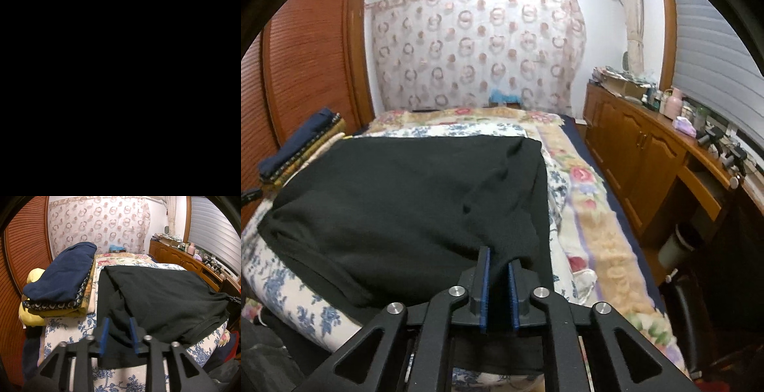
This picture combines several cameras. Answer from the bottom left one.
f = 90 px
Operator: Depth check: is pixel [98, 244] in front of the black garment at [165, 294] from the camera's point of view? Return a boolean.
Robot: False
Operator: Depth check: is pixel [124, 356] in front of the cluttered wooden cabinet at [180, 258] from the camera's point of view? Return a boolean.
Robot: True
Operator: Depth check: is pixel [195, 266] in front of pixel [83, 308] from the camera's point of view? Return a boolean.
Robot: False
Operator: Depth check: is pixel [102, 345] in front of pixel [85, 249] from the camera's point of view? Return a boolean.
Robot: True
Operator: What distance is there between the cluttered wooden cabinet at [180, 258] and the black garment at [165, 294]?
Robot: 1494 mm
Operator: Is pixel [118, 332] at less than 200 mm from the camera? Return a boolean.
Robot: True
